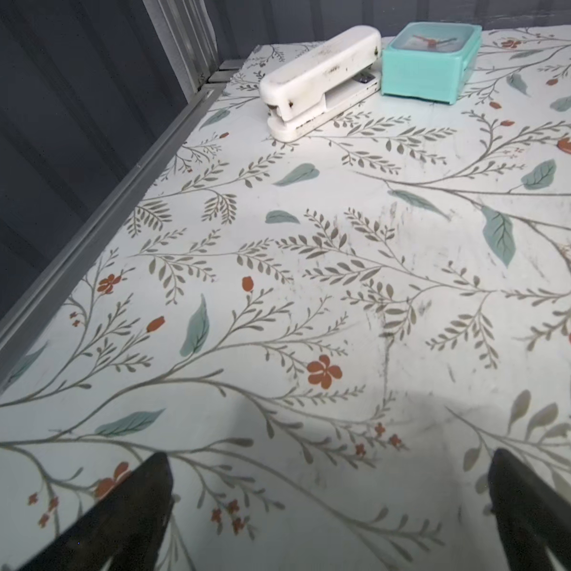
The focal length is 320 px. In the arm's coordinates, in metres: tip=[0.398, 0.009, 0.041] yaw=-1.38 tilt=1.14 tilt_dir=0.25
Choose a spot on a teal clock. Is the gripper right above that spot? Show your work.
Teal clock: at (428, 58)
Spot straight below the gripper: (337, 481)
Error right in the picture ≈ 0.073 m
Error up in the picture ≈ 0.240 m
Picture right, in the arm's axes = (cos(yaw), sin(yaw)) = (cos(-1.38), sin(-1.38)) = (0.190, -0.982)
Picture up, in the arm's axes = (-sin(yaw), cos(yaw)) = (0.982, 0.190)
Move = error right × picture right + error up × picture up = 0.073 × (0.190, -0.982) + 0.240 × (0.982, 0.190) = (0.250, -0.026) m
Goal = tip + move = (0.398, 0.009) + (0.250, -0.026) = (0.648, -0.017) m
Distance to move = √(0.250² + (-0.026)²) = 0.251 m
Lined up (within 0.02 m)? 0.251 ≥ 0.02, so no
